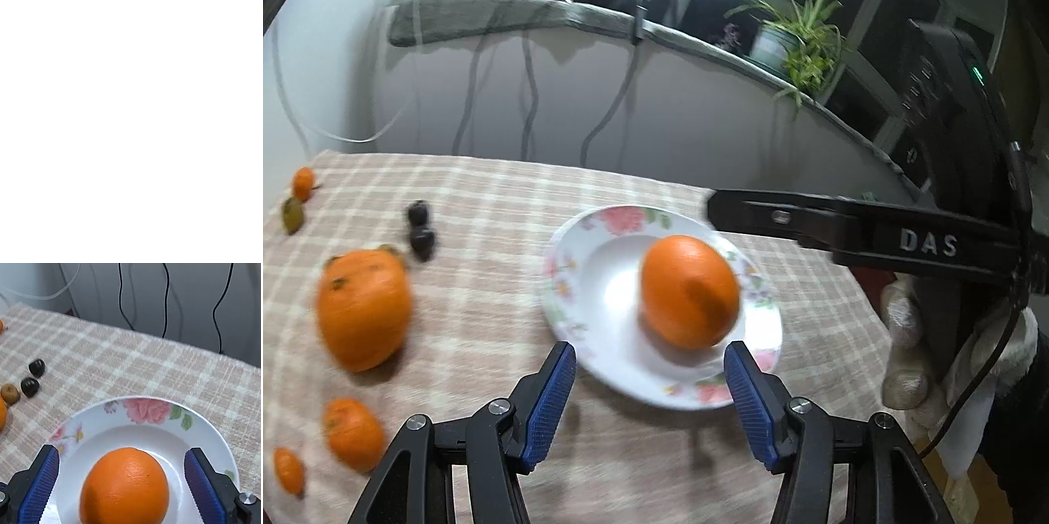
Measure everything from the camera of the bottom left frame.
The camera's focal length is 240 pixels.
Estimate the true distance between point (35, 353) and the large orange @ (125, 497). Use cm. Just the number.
29.5

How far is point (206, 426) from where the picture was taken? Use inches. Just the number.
8.0

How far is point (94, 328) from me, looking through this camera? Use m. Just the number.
0.371

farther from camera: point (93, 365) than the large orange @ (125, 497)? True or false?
True.

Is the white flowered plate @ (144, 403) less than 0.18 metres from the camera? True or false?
False.

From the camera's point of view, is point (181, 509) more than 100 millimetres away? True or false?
True.

